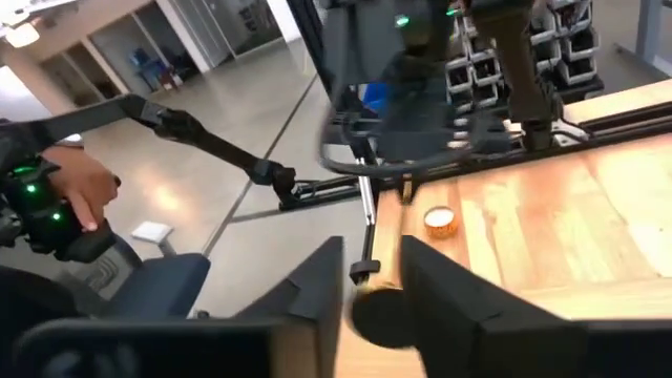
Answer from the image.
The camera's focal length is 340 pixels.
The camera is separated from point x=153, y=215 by 3.26 m.
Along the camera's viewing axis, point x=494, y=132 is 0.31 m out.
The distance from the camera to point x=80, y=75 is 5.17 m.
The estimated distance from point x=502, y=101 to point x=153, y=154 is 4.47 m.
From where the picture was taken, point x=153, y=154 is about 4.77 m away.
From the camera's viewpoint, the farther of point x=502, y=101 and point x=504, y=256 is point x=502, y=101.
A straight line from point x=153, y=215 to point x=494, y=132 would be 3.53 m long.
